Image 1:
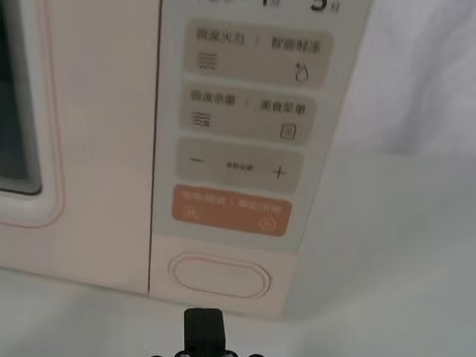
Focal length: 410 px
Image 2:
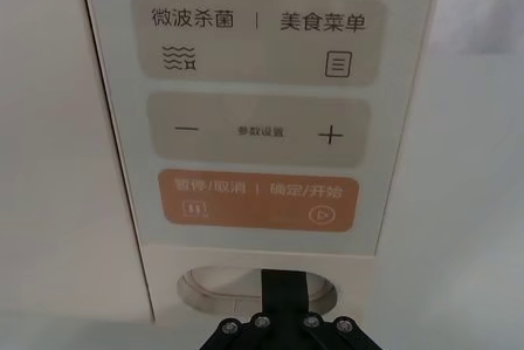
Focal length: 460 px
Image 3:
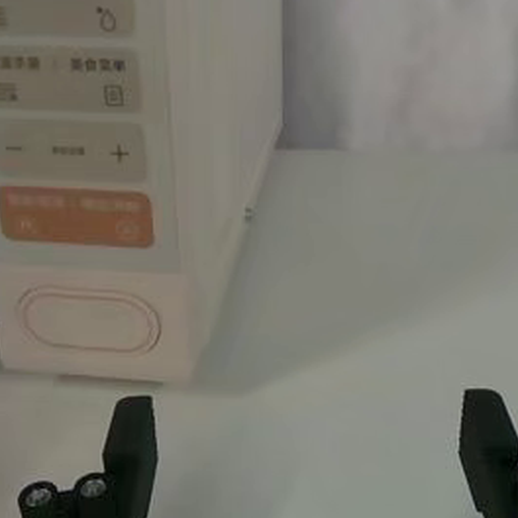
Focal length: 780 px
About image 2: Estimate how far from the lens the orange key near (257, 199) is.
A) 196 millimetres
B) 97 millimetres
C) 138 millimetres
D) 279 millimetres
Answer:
C) 138 millimetres
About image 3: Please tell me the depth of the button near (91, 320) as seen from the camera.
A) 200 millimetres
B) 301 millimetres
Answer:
B) 301 millimetres
